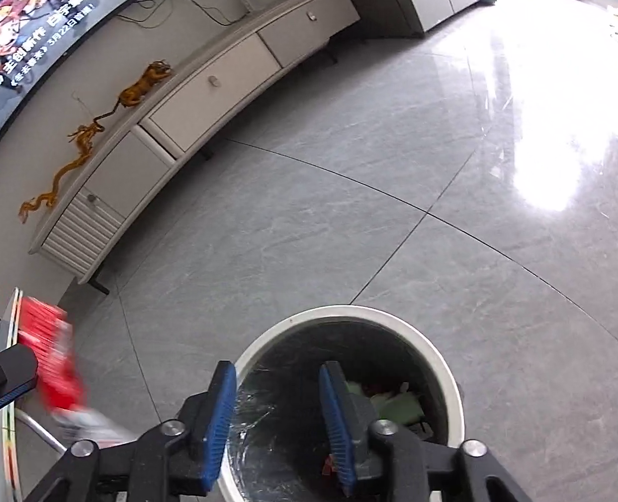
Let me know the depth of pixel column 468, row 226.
Seen from the camera, pixel column 468, row 226 lies at a depth of 0.582 m.
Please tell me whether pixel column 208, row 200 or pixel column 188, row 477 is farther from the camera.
Between pixel column 208, row 200 and pixel column 188, row 477, the object deeper in the scene is pixel column 208, row 200.
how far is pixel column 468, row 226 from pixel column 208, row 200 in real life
The actual distance between pixel column 208, row 200 and pixel column 468, row 226 is close to 0.851 m.
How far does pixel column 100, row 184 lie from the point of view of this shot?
Measured from the camera, pixel column 100, row 184 is 0.907 m away.
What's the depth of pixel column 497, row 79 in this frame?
From the lens, pixel column 497, row 79 is about 0.804 m away.
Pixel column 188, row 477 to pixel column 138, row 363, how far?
The direct distance between pixel column 188, row 477 and pixel column 138, row 363 works out to 0.900 m.
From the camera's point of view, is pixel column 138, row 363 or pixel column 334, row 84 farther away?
Between pixel column 334, row 84 and pixel column 138, row 363, the object deeper in the scene is pixel column 334, row 84.
